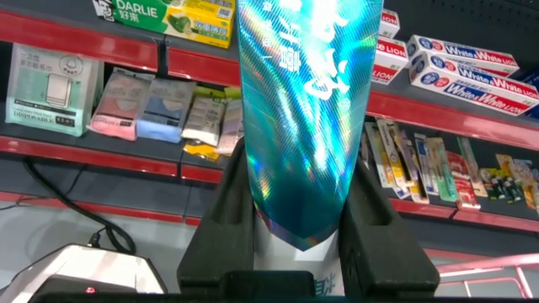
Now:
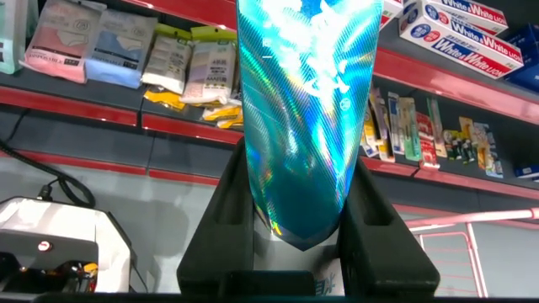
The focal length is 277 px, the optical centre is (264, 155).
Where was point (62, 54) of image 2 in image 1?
[119, 117]
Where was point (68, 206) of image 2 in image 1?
[113, 253]
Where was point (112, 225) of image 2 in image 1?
[151, 272]
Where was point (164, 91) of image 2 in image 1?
[201, 144]
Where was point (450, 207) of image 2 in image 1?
[505, 253]
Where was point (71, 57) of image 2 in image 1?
[125, 120]
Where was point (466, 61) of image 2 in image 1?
[480, 101]
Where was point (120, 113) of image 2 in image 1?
[162, 164]
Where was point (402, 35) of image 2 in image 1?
[413, 83]
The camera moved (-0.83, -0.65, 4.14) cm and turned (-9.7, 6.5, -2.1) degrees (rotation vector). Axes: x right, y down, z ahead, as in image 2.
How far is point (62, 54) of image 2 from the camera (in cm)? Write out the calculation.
Match in image 1: (119, 117)
Lens distortion: small
Without the rotation = (119, 117) rotated by (9.7, -6.5, 2.1) degrees = (71, 56)
Shift in x = 71 - 62 = 9 px, too small to triangulate
Depth by eye ≈ 63.8 cm
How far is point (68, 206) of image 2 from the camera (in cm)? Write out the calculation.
Match in image 1: (113, 253)
Lens distortion: small
Without the rotation = (113, 253) rotated by (9.7, -6.5, 2.1) degrees = (74, 202)
Shift in x = 74 - 68 = 6 px, too small to triangulate
Depth by eye ≈ 84.3 cm
